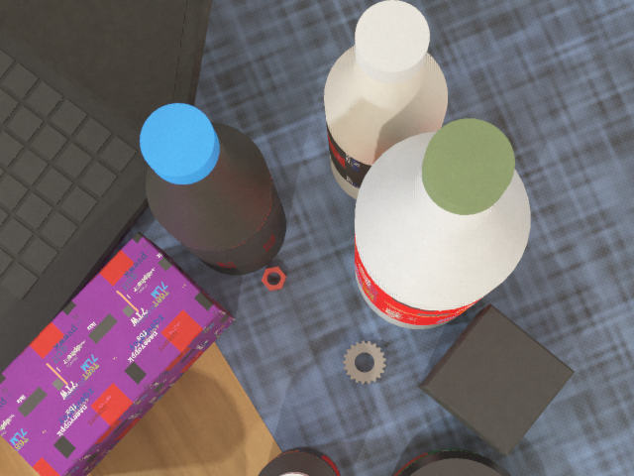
<question>how far away is the gear near (371, 352) from the camera in this shot
Use a full sentence.</question>
<answer>The gear near (371, 352) lies at roughly 65.7 centimetres from the camera.</answer>
<question>Work out how far the gear near (371, 352) is from the bottle near (212, 189). Use a full sentence.</question>
<answer>Between the gear near (371, 352) and the bottle near (212, 189), the distance is 20.5 centimetres.</answer>
<question>Along the viewing direction, how far away is the bottle near (212, 189)? Use a full sentence.</question>
<answer>The camera is separated from the bottle near (212, 189) by 48.8 centimetres.</answer>
<question>What's the range from the camera to the cube near (496, 379)? Use a full sentence.</question>
<answer>From where the picture was taken, the cube near (496, 379) is about 60.2 centimetres away.</answer>
